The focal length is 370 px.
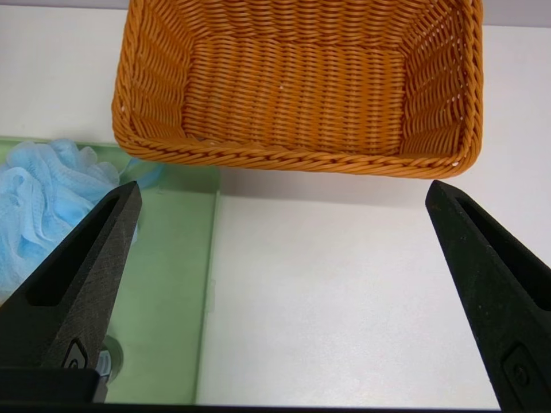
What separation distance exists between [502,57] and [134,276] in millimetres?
452

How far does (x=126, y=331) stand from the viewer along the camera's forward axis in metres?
0.348

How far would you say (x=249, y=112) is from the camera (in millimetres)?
386

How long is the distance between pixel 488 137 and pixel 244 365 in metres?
0.335

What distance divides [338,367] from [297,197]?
166 millimetres

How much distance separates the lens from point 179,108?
0.376 m

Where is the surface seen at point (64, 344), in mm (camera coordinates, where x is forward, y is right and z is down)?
(66, -39, 26)

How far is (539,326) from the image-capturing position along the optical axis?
71 millimetres

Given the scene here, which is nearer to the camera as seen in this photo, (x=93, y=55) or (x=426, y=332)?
(x=426, y=332)

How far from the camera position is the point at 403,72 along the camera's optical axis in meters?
0.392

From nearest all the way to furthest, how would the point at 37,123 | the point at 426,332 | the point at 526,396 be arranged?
the point at 526,396, the point at 426,332, the point at 37,123

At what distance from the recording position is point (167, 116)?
36.0cm

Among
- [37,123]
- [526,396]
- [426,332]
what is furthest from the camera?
[37,123]

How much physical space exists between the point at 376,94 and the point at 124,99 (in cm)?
24.5

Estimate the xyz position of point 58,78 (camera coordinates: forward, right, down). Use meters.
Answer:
(0.401, -0.244, -0.144)

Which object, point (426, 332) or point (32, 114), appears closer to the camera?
point (426, 332)

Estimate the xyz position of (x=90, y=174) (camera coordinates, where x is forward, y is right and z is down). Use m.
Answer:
(0.308, -0.159, -0.027)

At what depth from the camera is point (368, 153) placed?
0.378m

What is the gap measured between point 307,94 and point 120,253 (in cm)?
32.8

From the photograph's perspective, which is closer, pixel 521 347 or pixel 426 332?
pixel 521 347

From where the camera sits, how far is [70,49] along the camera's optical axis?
1.340ft

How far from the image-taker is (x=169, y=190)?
1.231 ft

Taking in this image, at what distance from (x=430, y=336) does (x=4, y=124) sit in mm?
490
